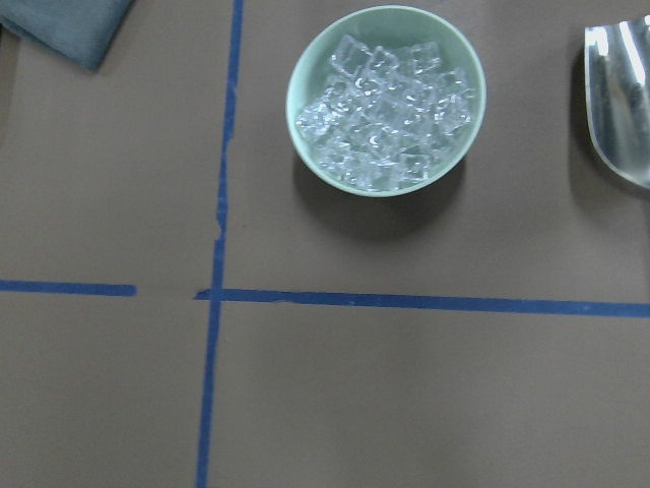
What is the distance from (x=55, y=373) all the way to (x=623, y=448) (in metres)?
0.452

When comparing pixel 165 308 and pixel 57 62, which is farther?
pixel 57 62

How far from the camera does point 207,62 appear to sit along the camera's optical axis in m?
0.411

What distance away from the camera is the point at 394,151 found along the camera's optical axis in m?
0.339

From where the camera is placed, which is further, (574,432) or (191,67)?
(191,67)

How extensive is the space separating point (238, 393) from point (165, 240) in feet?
0.467

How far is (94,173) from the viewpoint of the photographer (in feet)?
1.374

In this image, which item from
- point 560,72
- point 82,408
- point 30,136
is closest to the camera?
point 560,72

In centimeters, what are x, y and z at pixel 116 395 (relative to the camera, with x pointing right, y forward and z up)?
(-17.7, 39.6, -12.9)

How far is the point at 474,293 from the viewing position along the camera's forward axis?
0.355 meters

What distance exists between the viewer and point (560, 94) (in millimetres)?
359

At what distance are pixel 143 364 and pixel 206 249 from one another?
0.110 metres

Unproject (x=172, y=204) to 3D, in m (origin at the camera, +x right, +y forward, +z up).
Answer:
(-0.132, 0.403, 0.032)

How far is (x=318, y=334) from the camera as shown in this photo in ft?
1.220

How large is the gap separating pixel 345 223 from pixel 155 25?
252 mm

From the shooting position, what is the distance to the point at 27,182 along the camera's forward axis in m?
0.429

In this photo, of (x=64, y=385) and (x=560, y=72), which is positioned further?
(x=64, y=385)

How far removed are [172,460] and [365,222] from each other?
24.9 centimetres

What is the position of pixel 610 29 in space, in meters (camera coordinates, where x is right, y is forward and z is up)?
(0.208, 0.341, 0.155)

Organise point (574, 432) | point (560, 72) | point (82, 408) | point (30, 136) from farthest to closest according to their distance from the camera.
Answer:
point (30, 136) > point (82, 408) > point (560, 72) > point (574, 432)

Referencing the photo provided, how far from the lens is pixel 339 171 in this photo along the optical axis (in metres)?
0.341

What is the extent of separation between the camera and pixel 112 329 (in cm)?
40.2

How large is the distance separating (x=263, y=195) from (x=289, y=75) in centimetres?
10.5
